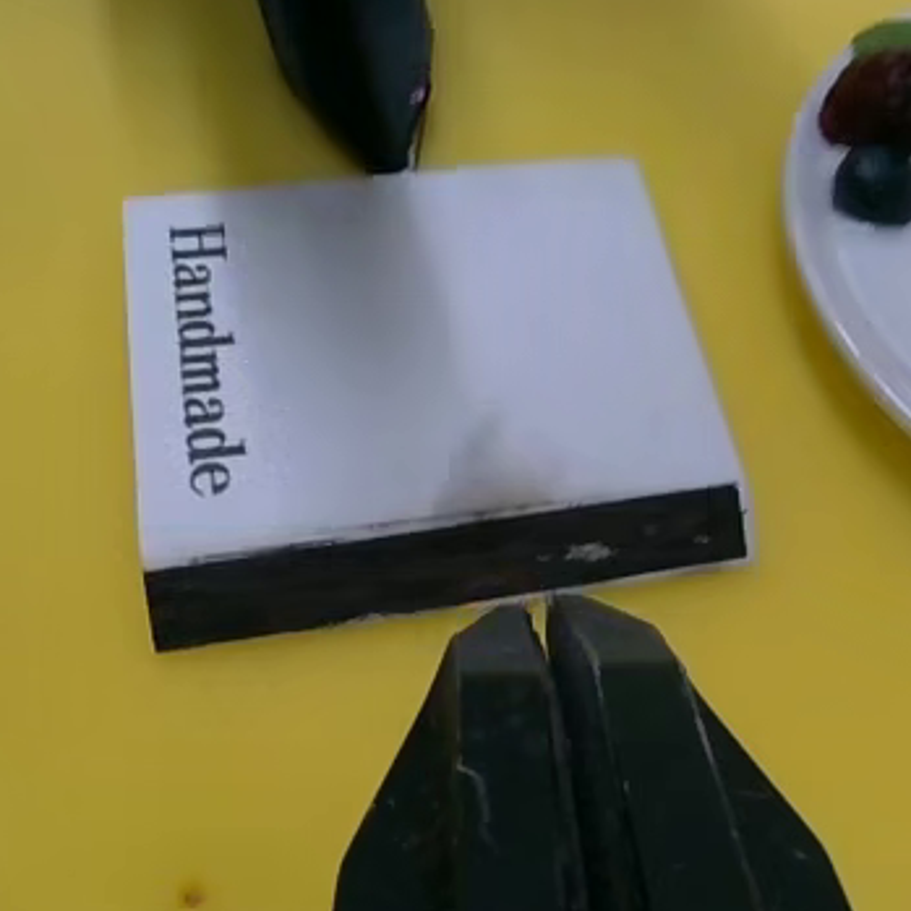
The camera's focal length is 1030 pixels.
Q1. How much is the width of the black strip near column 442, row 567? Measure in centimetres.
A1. Maybe 1.0cm.

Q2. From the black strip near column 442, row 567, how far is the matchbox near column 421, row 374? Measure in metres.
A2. I get 0.029m.

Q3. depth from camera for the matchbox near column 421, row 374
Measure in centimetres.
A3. About 14.7cm from the camera.

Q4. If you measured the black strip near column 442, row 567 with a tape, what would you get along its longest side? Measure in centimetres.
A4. My estimate is 8.1cm.

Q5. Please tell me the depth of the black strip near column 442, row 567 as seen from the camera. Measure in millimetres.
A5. The depth is 137mm.

